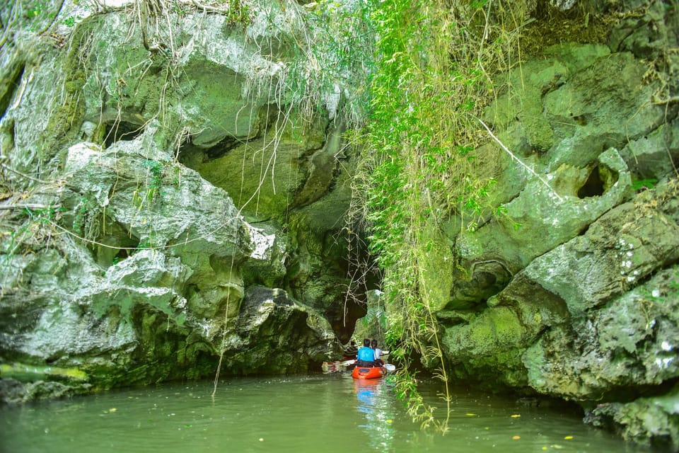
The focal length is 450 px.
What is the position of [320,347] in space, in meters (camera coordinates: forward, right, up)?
(10.60, -0.46, -2.88)

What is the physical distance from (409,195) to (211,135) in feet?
18.0

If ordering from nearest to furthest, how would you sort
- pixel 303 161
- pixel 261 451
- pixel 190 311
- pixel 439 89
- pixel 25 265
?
1. pixel 261 451
2. pixel 439 89
3. pixel 25 265
4. pixel 190 311
5. pixel 303 161

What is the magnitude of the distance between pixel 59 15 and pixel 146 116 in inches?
81.9

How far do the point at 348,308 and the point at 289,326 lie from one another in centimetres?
439

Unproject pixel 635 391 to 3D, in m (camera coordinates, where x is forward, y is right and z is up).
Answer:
(4.39, 2.91, -1.62)

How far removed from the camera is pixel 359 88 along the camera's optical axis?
7.40 m

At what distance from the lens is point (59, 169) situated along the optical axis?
755cm

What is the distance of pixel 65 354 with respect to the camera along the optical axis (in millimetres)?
6227

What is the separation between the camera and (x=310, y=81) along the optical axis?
8.17m

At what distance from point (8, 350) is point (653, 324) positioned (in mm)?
7445

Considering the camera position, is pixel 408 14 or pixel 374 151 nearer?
pixel 408 14

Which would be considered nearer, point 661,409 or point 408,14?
point 661,409

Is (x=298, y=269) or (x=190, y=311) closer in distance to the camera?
(x=190, y=311)

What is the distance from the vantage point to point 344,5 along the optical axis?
7.61m

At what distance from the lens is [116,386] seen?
286 inches

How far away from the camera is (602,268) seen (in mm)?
4617

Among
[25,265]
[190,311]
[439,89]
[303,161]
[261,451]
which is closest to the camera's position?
[261,451]

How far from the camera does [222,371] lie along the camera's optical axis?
30.9 feet

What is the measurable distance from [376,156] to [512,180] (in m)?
2.32

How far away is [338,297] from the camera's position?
12.5 m

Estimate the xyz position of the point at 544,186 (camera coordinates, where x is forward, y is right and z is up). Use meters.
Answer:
(5.07, 2.32, 0.45)

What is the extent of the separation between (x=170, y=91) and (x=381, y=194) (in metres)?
5.12
